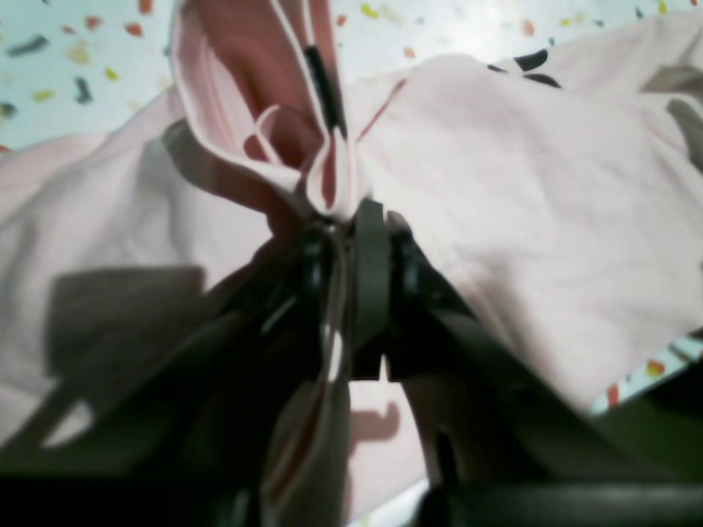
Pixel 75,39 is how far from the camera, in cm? About 20.2cm.
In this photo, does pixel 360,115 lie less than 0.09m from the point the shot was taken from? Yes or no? No.
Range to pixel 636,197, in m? About 0.215m.
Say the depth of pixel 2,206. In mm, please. About 169mm.
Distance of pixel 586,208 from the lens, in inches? About 8.2in.
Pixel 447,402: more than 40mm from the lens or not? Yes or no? Yes.
